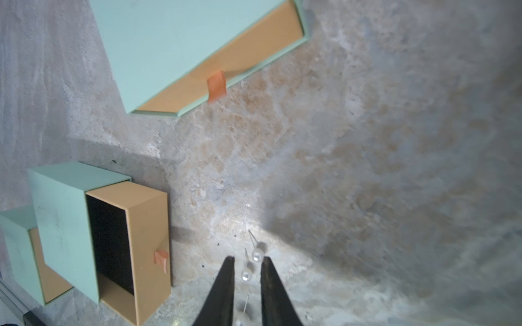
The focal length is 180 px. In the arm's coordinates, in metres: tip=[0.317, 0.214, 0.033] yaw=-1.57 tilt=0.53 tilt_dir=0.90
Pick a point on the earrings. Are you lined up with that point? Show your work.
Earrings: at (257, 256)
Where the gripper would land: (265, 244)
Gap right in the image ≈ -0.005 m
Gap up in the image ≈ -0.009 m
Image right, in the arm's axes = (cos(yaw), sin(yaw)) = (cos(-1.57), sin(-1.57)) = (0.001, -1.000)
Image up, in the arm's axes = (-sin(yaw), cos(yaw)) = (1.000, 0.001)
Move = gap right · image right + gap up · image up = -0.005 · (0.001, -1.000) + (-0.009) · (1.000, 0.001) = (-0.009, 0.005) m
Goal = tip + move = (0.317, 0.214) + (-0.009, 0.005) = (0.308, 0.219) m
Distance to move = √((-0.009)² + 0.005²) = 0.010 m
Lined up (within 0.02 m)? 0.010 < 0.02, so yes
